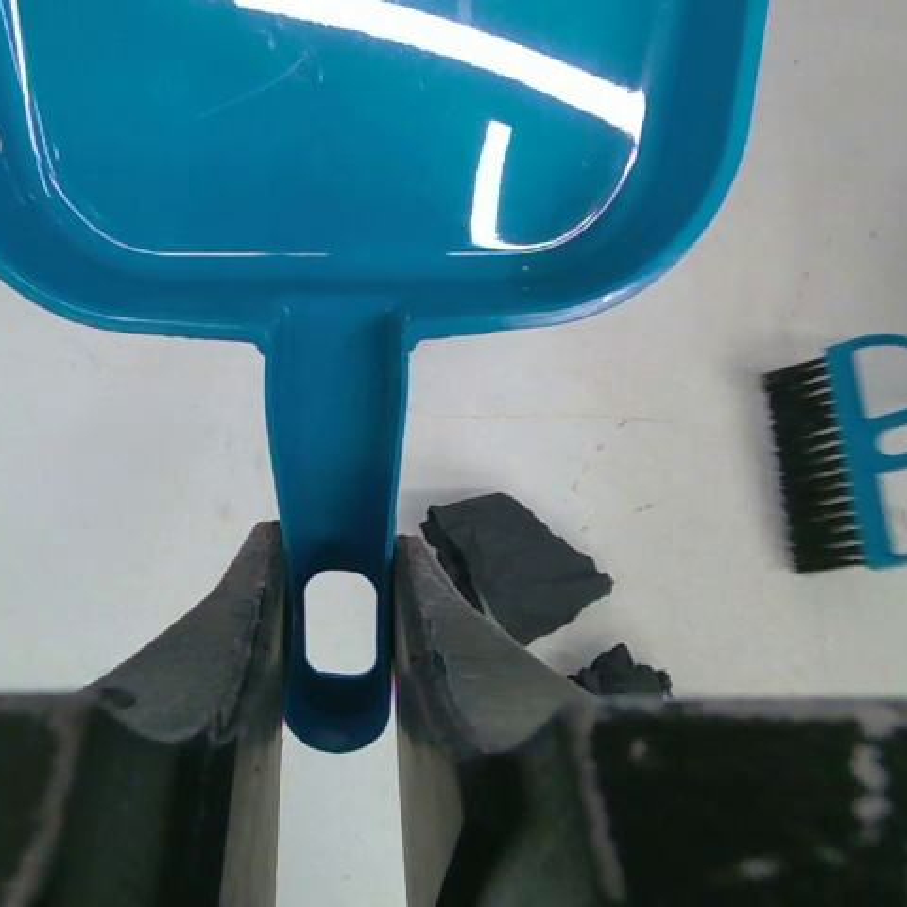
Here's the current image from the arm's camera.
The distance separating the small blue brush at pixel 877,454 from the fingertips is 303 millimetres.
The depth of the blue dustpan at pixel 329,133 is 126 millimetres.
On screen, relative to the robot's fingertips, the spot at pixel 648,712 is lower.
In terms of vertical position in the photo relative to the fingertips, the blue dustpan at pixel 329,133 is further up.
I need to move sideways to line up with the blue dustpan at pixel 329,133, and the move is 3 millimetres to the left.
